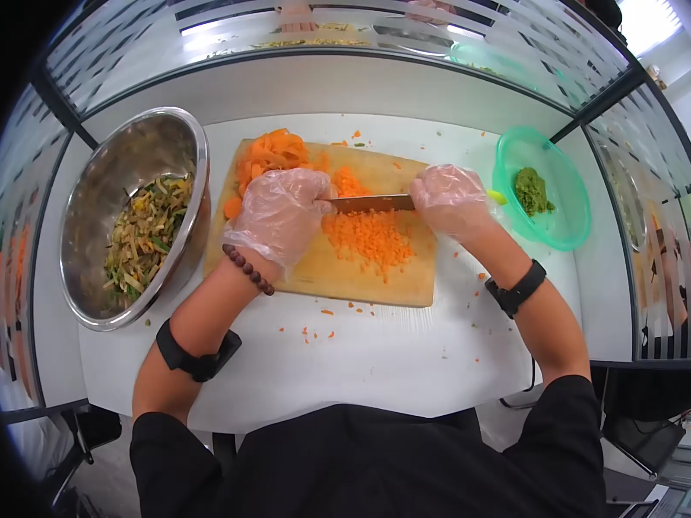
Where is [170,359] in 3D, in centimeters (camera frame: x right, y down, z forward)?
(-17.3, 9.1, 20.2)

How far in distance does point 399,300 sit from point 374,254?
0.07 meters

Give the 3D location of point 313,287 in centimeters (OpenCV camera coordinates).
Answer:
(-4.0, 3.6, 33.4)

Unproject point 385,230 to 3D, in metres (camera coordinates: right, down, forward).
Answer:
(0.052, -0.037, 0.348)

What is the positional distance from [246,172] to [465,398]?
438 millimetres

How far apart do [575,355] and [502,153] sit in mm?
323

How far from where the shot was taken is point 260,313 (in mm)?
337

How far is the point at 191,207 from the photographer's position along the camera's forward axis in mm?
231

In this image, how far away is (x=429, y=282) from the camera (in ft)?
1.13

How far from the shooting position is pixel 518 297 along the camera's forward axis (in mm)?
263

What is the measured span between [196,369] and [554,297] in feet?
1.35

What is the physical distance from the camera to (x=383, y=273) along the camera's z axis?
1.110 feet

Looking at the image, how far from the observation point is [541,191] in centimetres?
39.1

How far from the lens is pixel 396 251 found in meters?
0.34

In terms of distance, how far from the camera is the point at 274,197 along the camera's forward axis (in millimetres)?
239

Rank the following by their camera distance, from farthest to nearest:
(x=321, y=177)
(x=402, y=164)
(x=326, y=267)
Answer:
(x=402, y=164) > (x=326, y=267) > (x=321, y=177)

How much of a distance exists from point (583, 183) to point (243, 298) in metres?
0.59

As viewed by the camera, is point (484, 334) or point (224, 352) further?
point (484, 334)

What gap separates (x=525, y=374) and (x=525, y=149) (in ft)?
1.37

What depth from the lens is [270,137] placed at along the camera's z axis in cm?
32.6

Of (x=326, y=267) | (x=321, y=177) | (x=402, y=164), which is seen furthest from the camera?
(x=402, y=164)

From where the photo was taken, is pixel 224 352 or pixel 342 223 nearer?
pixel 224 352
